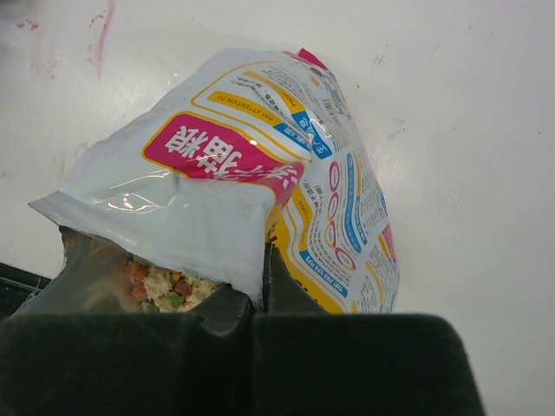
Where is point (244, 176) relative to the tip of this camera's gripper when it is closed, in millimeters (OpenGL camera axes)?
(-9, 34, -1)

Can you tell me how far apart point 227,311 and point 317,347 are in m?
0.05

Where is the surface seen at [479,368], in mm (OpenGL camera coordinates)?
(263, -209, -441)

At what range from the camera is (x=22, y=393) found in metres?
0.03

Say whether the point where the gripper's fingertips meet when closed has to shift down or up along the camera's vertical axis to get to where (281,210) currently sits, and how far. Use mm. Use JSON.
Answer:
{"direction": "up", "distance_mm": 20}

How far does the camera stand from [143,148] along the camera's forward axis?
0.15 metres

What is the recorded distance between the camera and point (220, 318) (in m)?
0.07

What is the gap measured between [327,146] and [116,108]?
31.2cm

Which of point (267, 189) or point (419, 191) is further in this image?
point (419, 191)

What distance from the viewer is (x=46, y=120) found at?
0.40 metres

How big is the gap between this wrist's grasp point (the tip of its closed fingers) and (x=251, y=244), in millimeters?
34

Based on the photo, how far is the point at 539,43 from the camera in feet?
1.34

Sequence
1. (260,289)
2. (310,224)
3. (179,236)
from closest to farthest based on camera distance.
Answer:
(260,289) < (179,236) < (310,224)

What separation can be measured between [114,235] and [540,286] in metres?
0.51

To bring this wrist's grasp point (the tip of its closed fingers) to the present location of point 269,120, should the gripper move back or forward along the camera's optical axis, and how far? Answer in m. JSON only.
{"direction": "forward", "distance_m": 0.024}

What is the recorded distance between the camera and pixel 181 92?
187 millimetres

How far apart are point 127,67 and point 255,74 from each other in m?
0.27

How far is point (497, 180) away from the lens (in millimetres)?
421

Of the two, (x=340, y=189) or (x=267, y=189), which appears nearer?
(x=267, y=189)

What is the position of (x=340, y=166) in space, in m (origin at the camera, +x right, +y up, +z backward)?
(0.037, 0.026, -0.208)

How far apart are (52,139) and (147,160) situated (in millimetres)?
337

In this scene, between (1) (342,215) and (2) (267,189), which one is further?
(1) (342,215)

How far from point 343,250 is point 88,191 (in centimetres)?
13.7

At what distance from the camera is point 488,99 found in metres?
0.41

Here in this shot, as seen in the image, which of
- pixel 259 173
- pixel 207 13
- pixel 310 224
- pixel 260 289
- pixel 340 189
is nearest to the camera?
pixel 260 289

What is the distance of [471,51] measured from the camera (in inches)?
16.01

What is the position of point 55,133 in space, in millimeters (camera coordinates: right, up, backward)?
(-268, 92, -401)
